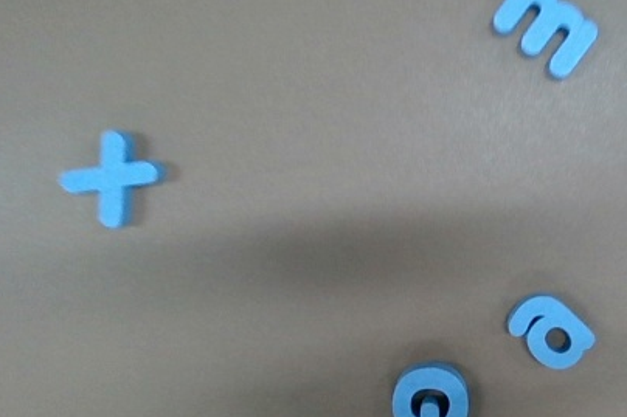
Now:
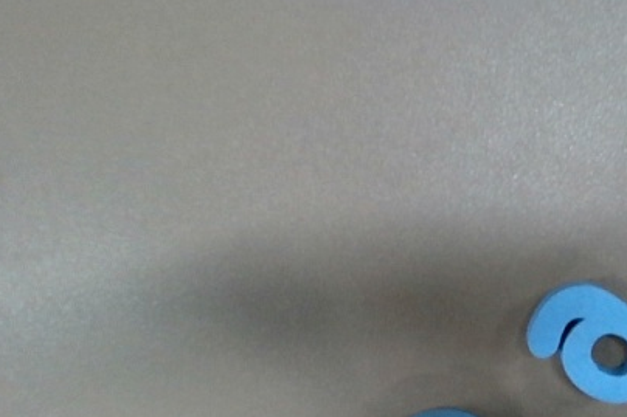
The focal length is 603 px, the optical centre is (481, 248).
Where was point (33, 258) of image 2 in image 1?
[197, 229]
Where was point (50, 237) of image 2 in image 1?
[210, 218]
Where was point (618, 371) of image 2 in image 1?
[559, 350]
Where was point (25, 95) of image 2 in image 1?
[208, 124]
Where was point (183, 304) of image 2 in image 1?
[292, 272]
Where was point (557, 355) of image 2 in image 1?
[525, 336]
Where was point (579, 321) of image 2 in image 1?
[541, 317]
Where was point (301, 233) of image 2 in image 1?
[376, 238]
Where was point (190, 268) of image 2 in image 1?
[300, 250]
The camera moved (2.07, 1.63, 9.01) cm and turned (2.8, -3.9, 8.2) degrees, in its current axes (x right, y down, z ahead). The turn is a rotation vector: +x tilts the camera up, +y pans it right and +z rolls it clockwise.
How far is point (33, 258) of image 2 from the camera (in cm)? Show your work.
Same point in image 1: (197, 229)
Lens distortion: too large to triangulate
Estimated depth ~ 15.4 cm
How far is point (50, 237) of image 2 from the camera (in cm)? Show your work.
Same point in image 1: (210, 218)
Lens distortion: small
With the camera's turn undone = (210, 218) rotated by (-2.8, 3.9, -8.2) degrees = (258, 283)
Disparity in x = 258 - 50 = 208 px
Pixels from centre = 258 - 481 = -223 px
Depth = (focal length * move right - pixels from centre * move ahead) / disparity = (603 * 2.07 - (-223) * 9.01) / 208 = (1248.21 - (-2009.23)) / 208 = 3257.44 / 208 = 15.7 cm
